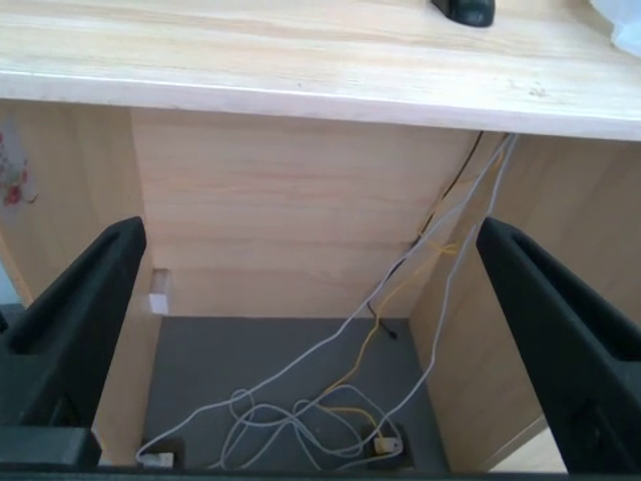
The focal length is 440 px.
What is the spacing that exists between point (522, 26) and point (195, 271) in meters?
0.890

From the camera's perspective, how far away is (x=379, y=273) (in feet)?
4.039

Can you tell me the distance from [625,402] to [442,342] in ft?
3.780

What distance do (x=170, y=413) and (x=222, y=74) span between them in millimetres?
1007

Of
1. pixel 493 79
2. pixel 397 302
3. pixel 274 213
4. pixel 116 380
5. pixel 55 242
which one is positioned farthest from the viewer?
pixel 397 302

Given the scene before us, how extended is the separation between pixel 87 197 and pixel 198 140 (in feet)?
1.046

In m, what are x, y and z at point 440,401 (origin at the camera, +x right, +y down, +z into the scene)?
(0.305, 0.416, 1.191)

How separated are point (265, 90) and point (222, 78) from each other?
0.030 m

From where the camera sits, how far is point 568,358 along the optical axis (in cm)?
9.9

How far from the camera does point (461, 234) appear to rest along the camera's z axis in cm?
110.2

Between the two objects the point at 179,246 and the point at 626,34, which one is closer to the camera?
the point at 626,34

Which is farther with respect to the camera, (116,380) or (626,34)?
(116,380)

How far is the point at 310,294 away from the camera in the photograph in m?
1.261

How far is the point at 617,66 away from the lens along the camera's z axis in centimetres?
42.9

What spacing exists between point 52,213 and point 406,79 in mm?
393

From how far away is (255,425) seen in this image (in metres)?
1.104

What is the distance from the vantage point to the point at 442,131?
3.061 feet

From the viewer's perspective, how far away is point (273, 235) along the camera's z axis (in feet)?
3.537

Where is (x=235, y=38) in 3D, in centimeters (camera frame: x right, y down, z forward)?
(-6.6, -15.6, 34.7)

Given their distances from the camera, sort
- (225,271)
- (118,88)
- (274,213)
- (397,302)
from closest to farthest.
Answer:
(118,88), (274,213), (225,271), (397,302)

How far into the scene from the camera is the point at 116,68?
277mm

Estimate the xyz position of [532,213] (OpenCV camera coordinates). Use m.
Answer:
(0.390, -0.050, 0.878)
